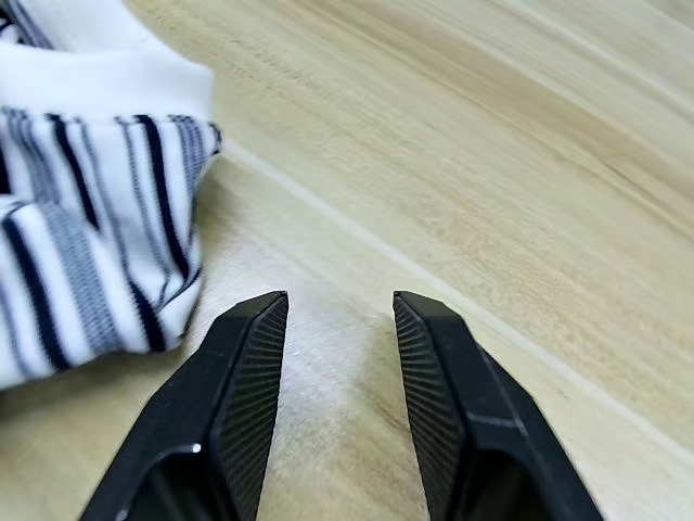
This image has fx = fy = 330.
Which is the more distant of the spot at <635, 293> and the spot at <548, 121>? It would be the spot at <548, 121>.
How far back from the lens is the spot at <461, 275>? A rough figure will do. Estimated at 13 cm.
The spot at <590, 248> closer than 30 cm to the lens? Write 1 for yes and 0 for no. 1
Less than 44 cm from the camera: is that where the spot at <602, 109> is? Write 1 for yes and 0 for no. 1
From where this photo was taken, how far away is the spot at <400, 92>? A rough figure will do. 17 cm.
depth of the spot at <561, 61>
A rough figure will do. Looks like 20 cm.
